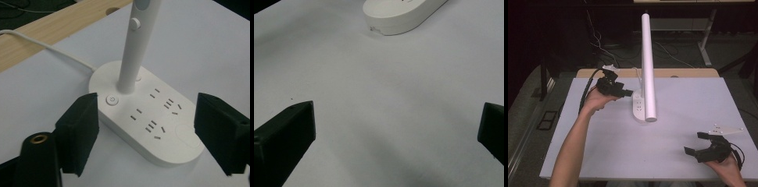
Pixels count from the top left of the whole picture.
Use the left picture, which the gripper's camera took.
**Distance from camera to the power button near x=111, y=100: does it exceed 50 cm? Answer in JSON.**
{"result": false}

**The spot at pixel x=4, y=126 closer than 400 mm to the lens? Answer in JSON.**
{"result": true}

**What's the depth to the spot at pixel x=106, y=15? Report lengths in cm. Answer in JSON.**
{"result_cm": 39.4}

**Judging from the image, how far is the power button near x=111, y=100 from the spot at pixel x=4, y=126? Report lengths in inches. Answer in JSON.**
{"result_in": 5.5}

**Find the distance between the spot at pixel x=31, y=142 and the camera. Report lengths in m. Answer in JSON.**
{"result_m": 0.065}

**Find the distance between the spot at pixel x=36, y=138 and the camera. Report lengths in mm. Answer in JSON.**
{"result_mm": 69}

